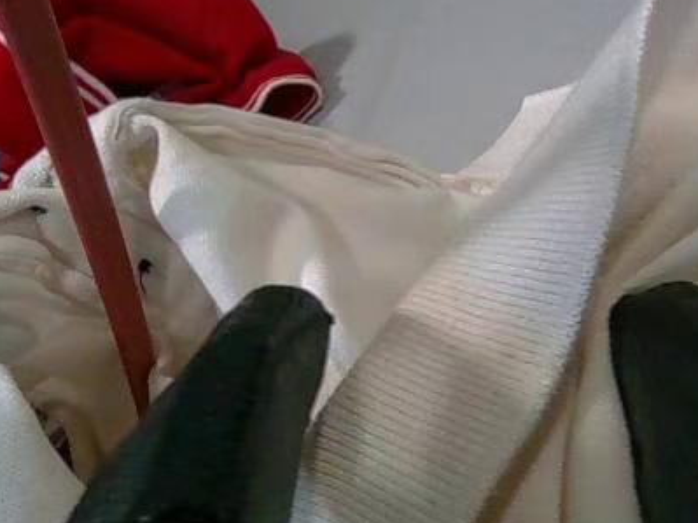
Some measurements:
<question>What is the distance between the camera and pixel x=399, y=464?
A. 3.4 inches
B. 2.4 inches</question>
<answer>A</answer>
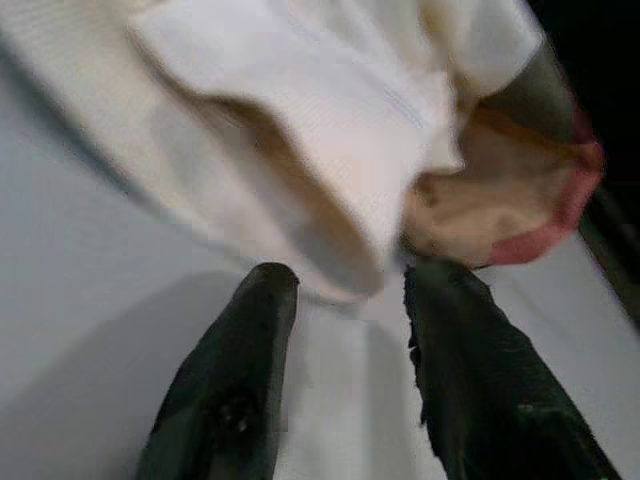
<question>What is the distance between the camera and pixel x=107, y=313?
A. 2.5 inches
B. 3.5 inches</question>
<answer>B</answer>
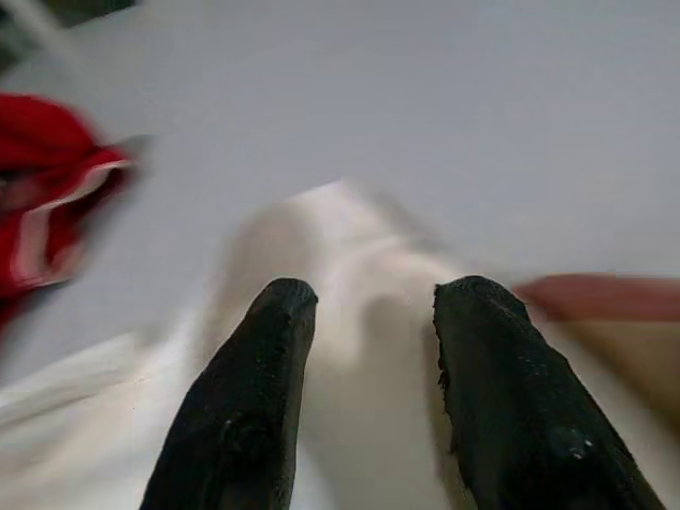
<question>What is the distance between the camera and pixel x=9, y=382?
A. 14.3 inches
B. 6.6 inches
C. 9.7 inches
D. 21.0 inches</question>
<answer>C</answer>
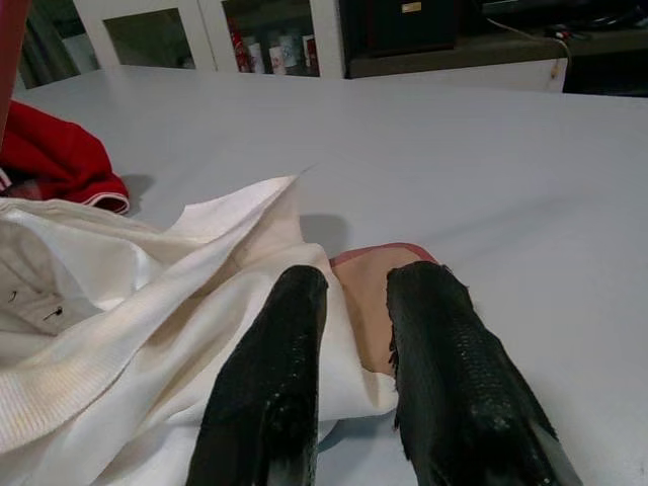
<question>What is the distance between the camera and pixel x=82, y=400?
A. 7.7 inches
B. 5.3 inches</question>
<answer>B</answer>
